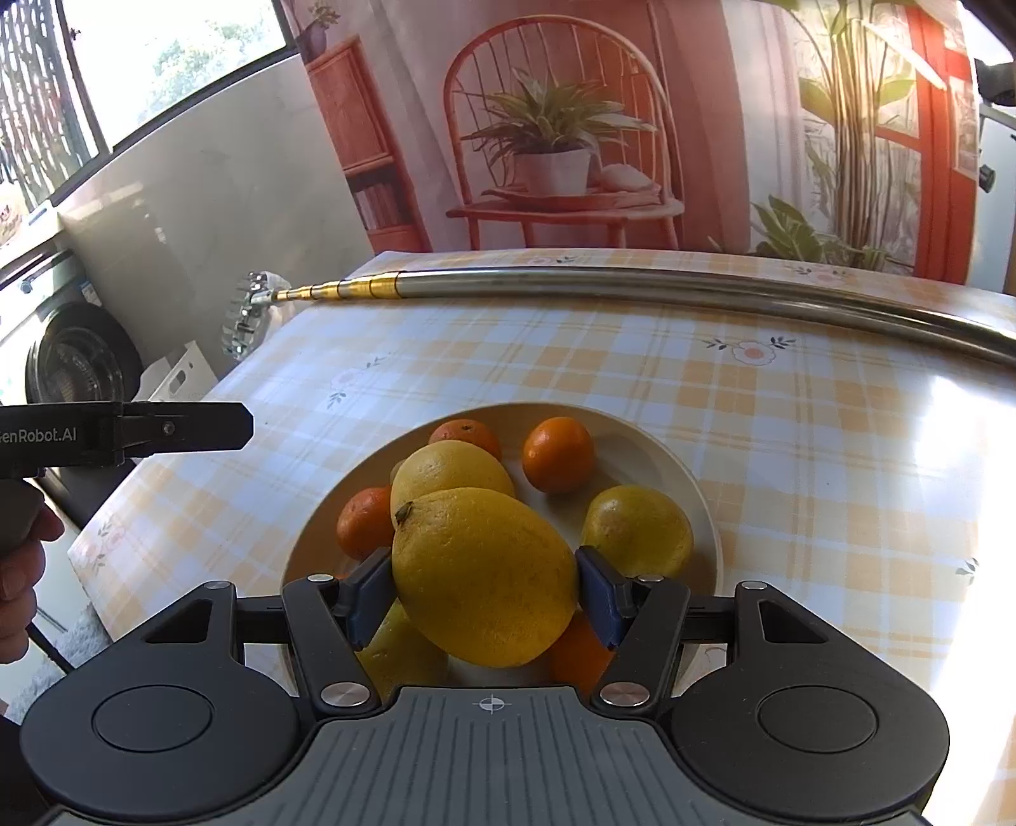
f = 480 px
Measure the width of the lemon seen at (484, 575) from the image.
4.7 centimeters
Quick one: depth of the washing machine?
The washing machine sits about 108.9 centimeters away.
